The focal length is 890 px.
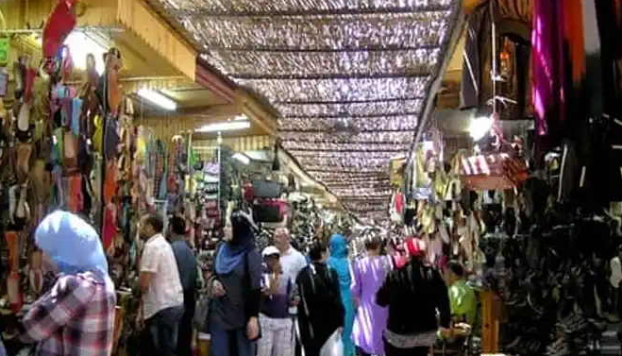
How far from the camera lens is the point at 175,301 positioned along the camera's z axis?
6744 millimetres

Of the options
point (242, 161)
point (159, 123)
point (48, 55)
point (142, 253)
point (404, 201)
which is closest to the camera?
point (48, 55)

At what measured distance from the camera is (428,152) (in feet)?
35.5

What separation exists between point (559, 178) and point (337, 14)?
2929mm

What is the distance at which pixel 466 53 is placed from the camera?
5.20 metres

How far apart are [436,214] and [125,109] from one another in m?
5.57

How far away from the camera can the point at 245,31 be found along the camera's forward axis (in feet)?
21.6

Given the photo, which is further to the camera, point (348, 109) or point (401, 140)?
point (401, 140)

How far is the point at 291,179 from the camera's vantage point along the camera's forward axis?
16654 mm

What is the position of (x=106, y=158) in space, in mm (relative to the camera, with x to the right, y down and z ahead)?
(-1374, -133, 5932)

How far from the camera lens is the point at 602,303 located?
447 centimetres

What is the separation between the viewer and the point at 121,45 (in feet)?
20.2

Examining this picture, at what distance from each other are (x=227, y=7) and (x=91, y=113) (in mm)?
1167

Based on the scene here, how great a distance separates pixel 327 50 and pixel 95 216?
2377mm

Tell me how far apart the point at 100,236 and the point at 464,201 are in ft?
13.8

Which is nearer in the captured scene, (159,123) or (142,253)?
(142,253)

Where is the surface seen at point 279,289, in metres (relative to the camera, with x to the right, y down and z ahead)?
(-0.28, 1.02, 8.09)

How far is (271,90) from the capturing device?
908cm

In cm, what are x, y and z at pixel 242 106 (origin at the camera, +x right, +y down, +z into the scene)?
(-70, -73, 904)

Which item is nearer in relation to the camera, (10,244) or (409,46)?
(10,244)

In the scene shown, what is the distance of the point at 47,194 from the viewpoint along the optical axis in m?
5.46

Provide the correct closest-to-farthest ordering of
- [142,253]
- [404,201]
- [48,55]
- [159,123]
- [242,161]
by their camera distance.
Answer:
[48,55] < [142,253] < [159,123] < [242,161] < [404,201]

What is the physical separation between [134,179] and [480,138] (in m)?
2.71
